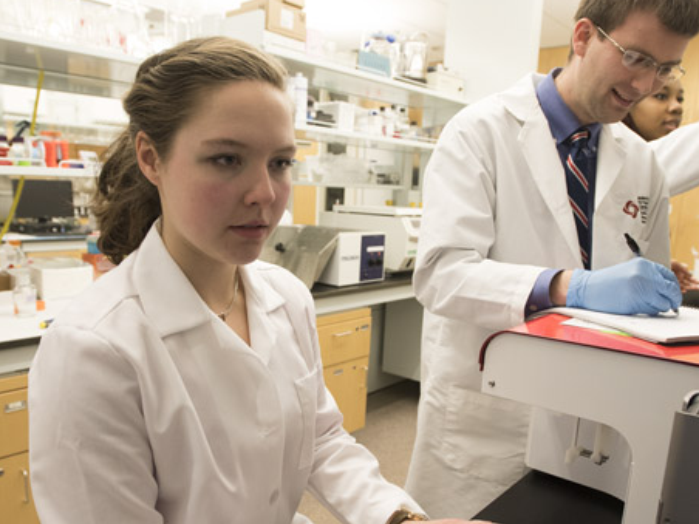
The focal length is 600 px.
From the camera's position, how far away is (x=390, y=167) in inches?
173

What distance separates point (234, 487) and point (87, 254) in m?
2.08

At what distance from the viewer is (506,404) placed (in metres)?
1.27

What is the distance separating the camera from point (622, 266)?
3.29 feet

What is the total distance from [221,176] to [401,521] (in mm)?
545

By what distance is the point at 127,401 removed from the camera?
71 centimetres

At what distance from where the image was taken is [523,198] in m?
1.34

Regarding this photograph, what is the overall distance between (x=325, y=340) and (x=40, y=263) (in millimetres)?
1251

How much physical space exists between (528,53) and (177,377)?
409 centimetres

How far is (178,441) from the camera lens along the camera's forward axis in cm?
76

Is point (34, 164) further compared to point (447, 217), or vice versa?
point (34, 164)

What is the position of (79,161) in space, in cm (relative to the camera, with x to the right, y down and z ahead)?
(-109, -40, 240)

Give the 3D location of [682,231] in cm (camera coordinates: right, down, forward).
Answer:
(321, -28, 610)

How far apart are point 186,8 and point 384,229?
139cm

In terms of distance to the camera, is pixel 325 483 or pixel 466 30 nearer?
pixel 325 483

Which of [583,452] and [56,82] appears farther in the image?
[56,82]

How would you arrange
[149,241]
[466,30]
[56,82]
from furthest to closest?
1. [466,30]
2. [56,82]
3. [149,241]

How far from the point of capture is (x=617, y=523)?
33.4 inches

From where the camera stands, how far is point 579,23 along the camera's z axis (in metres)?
1.30

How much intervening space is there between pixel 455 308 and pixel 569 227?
340 mm

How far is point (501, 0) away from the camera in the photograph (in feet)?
14.9

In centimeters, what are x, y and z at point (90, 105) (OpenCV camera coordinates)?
(-253, -151, 588)

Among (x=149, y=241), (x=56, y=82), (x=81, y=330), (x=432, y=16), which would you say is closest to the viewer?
(x=81, y=330)
